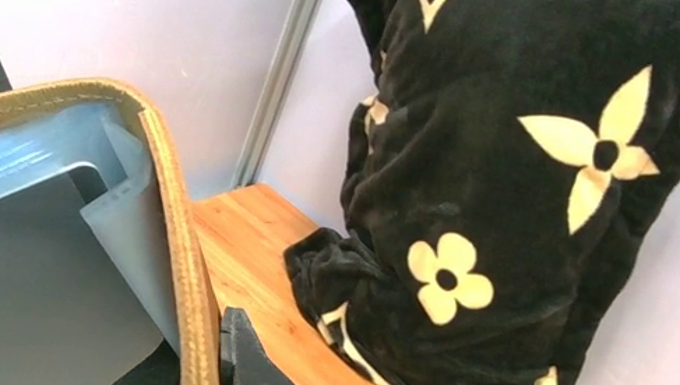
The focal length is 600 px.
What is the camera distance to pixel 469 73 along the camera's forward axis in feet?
2.132

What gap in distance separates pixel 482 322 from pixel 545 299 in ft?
0.240

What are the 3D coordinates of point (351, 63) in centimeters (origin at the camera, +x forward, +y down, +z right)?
(96.5, -19.8, 1.3)

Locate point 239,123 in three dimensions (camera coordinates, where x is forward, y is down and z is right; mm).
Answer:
(1015, -116, -172)

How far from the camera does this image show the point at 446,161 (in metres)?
0.679

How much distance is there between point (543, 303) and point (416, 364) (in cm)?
16.1

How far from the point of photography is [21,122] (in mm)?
102

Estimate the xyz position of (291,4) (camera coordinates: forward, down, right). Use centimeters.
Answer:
(95.7, -28.9, -7.9)

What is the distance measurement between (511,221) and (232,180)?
0.561 meters

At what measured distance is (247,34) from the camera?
0.910 meters

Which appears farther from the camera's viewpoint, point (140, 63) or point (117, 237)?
point (140, 63)

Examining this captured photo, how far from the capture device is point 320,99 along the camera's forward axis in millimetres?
1008

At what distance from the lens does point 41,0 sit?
2.014ft

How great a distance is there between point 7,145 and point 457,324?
64.8cm

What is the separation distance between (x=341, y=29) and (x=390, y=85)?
264mm

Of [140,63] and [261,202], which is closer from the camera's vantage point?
[140,63]

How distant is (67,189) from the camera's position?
0.098 meters

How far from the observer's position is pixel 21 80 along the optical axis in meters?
0.640

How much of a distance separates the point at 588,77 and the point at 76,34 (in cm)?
54.1

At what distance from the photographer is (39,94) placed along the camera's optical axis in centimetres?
10.1

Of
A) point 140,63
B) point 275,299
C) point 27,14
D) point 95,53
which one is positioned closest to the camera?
point 27,14

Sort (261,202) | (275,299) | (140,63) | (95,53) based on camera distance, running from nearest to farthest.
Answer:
(95,53) → (140,63) → (275,299) → (261,202)

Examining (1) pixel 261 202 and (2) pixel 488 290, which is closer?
(2) pixel 488 290
